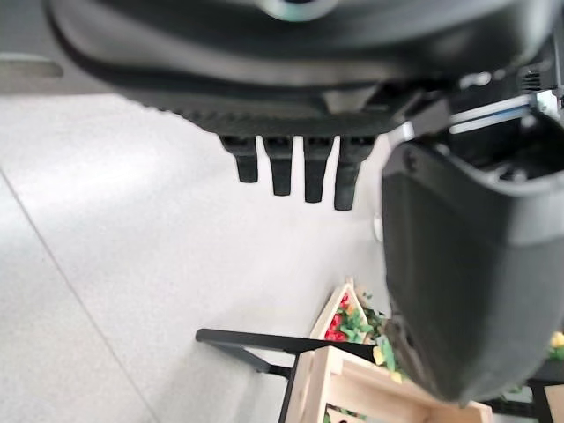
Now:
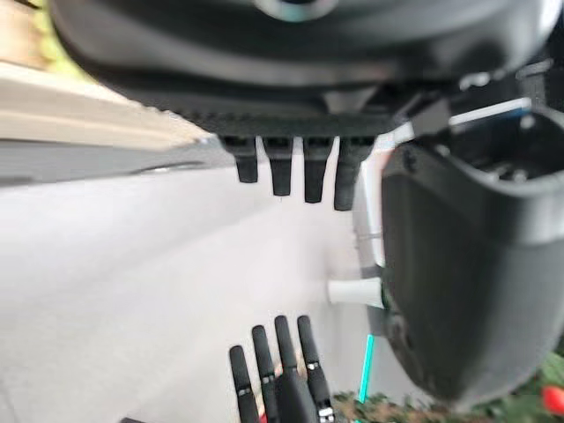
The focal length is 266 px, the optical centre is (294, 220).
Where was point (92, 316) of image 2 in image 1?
[154, 232]
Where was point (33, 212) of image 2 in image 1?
[71, 121]
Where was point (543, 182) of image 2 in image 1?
on the gripper
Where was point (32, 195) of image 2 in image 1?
[66, 102]
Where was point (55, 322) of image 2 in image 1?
[121, 235]
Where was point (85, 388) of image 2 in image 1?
[162, 300]
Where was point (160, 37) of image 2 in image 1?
on the gripper
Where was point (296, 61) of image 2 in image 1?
on the gripper
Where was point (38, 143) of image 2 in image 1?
out of view
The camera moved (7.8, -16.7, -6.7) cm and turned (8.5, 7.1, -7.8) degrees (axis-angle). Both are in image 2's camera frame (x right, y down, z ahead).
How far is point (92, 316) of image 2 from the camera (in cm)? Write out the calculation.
Match in image 1: (154, 232)
Lens distortion: small
Corrected for the turn = (154, 232) rotated by (-8.5, -7.1, 7.8) degrees = (103, 251)
Parallax in y = 251 - 316 = -65 px
Pixels from centre = 251 - 220 = 31 px
Depth = (focal length * move down - pixels from centre * move ahead) / parallax = (266 * (-16.7) - 31 * (-6.7)) / (-65) = (-4442.2 - (-207.7)) / (-65) = -4234.5 / (-65) = 65.1 cm
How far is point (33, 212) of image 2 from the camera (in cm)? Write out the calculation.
Match in image 1: (71, 121)
Lens distortion: small
Corrected for the turn = (71, 121) rotated by (-8.5, -7.1, 7.8) degrees = (38, 122)
Parallax in y = 122 - 212 = -90 px
Pixels from centre = 122 - 220 = -98 px
Depth = (focal length * move down - pixels from centre * move ahead) / parallax = (266 * (-16.7) - (-98) * (-6.7)) / (-90) = (-4442.2 - 656.6) / (-90) = -5098.8 / (-90) = 56.7 cm
